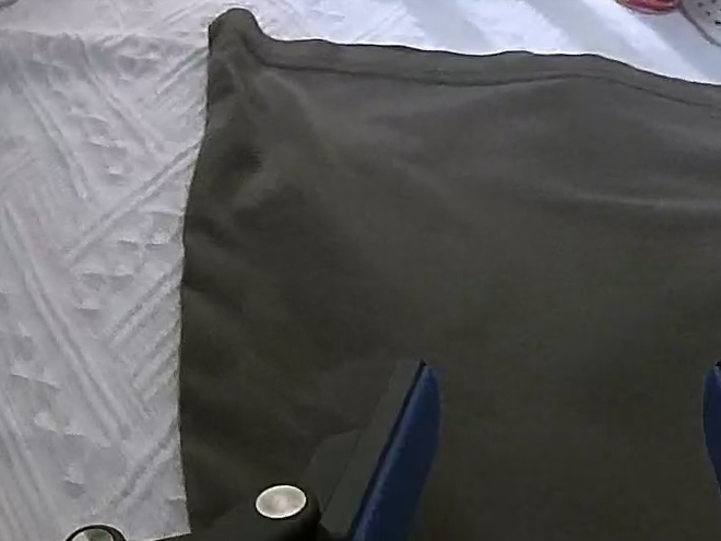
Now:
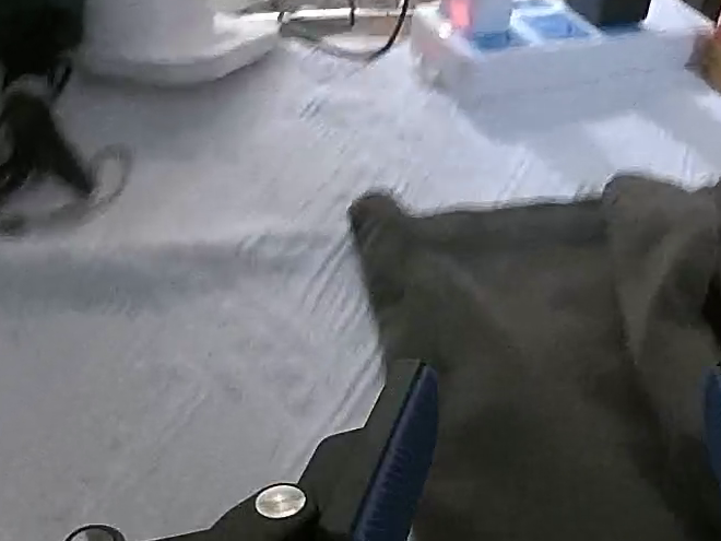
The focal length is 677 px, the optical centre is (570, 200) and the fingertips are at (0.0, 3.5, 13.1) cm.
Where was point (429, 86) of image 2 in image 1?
out of view
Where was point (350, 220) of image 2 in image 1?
[208, 35]
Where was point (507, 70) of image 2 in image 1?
out of view
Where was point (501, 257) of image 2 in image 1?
[340, 80]
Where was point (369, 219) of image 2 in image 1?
[222, 30]
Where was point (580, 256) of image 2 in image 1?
[421, 93]
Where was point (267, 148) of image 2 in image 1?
out of view
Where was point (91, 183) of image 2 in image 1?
out of view
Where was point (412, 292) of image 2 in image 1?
[241, 92]
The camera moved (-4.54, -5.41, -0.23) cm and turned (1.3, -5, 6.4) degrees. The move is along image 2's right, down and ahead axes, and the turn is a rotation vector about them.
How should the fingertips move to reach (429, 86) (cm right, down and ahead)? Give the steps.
Same point in image 1: out of view, so can't triangulate
Estimated depth ~ 34.9 cm
Right of the camera ~ -7.5 cm
Down from the camera ~ -6.0 cm
Offset = (right, down, depth) - fingertips = (-7.5, -6.0, 34.9) - (0.0, 3.5, 13.1) = (-7.5, -9.5, 21.8) cm
Is that point where the fingertips would close? no
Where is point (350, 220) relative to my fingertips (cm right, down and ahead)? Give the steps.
Same point in image 1: (208, 35)
Lens distortion: too large to triangulate
Estimated depth ~ 26.0 cm
Right of the camera ~ -8.8 cm
Down from the camera ~ 0.8 cm
Offset = (right, down, depth) - fingertips = (-8.8, 0.8, 26.0) - (0.0, 3.5, 13.1) = (-8.8, -2.7, 12.9) cm
Is that point where the fingertips would close? no
